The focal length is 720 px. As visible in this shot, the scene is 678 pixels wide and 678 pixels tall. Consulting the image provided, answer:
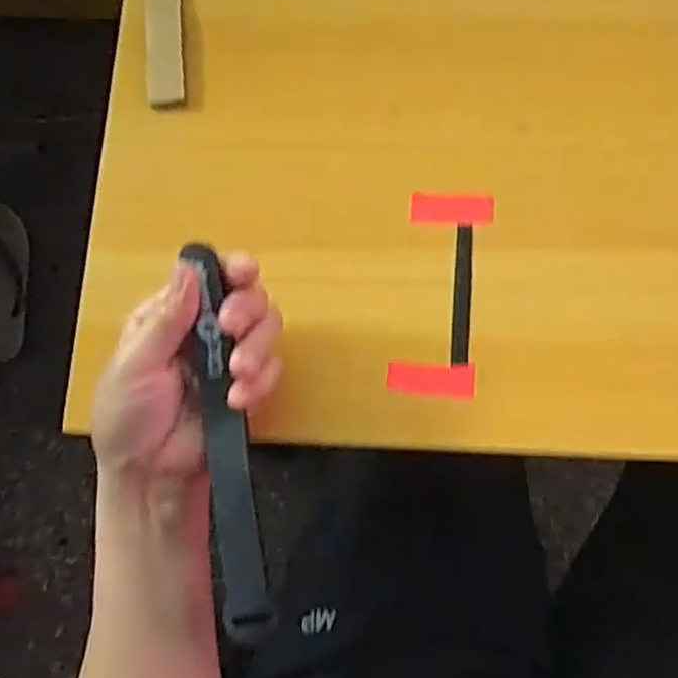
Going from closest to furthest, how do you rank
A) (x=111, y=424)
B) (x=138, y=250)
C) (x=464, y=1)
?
(x=111, y=424), (x=138, y=250), (x=464, y=1)

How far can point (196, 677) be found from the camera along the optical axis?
1.266 feet

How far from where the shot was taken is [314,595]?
1.632 feet

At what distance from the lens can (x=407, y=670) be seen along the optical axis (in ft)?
1.556

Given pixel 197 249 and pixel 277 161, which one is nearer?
pixel 197 249

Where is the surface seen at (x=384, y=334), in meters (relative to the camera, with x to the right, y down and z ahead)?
(0.032, -0.003, 0.516)

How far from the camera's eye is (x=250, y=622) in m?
0.365

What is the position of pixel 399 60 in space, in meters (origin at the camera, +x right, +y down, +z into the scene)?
(0.041, -0.191, 0.493)

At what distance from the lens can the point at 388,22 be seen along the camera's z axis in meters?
0.490

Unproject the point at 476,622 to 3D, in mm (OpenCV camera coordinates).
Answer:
(99, 204, 516)

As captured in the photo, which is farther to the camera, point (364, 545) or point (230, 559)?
point (364, 545)

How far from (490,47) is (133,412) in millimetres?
344

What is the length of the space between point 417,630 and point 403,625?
0.012 metres

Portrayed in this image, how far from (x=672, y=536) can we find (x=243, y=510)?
0.317 m

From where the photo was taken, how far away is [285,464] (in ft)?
1.744

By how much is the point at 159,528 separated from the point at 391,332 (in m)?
0.218

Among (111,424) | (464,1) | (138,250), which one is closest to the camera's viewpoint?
(111,424)

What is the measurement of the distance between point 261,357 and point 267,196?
5.95 inches

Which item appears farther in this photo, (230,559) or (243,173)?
(243,173)

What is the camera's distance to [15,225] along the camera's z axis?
1050 millimetres

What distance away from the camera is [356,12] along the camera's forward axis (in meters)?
0.489

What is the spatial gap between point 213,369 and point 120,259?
0.406 feet

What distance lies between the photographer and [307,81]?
1.581 feet
